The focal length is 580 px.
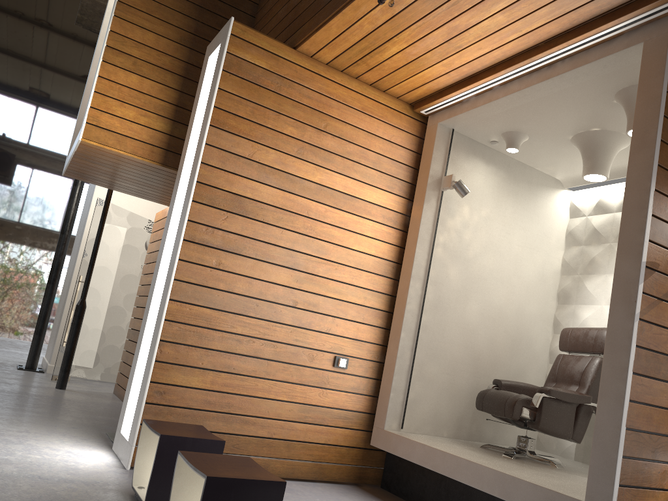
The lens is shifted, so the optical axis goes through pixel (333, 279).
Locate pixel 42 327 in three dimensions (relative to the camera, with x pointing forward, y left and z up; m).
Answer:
(7.74, 3.90, -0.65)

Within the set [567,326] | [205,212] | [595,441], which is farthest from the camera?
[567,326]

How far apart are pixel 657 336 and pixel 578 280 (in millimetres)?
2343

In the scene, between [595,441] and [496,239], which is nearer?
[595,441]

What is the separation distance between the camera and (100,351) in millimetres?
7576

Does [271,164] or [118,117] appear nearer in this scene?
[271,164]

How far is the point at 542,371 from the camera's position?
519cm

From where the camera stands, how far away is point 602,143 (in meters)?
4.29

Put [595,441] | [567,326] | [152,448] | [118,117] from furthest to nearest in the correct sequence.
[567,326] → [118,117] → [152,448] → [595,441]

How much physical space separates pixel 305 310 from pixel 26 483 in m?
2.05

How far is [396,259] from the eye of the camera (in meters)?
4.64

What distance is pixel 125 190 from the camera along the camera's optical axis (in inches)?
241

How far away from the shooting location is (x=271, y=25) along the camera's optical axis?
486 centimetres

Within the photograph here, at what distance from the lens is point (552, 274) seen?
17.3 feet

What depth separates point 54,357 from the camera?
7693mm

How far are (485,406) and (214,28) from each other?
3.98 m

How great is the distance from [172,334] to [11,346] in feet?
28.2

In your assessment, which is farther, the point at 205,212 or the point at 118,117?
the point at 118,117

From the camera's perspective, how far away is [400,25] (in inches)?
145

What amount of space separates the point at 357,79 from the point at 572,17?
168cm

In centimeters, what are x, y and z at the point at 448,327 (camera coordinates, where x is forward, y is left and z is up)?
(466, -92, -39)

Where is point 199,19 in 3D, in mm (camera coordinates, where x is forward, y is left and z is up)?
(5093, 1182, 2287)

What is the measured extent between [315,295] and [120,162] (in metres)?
2.20
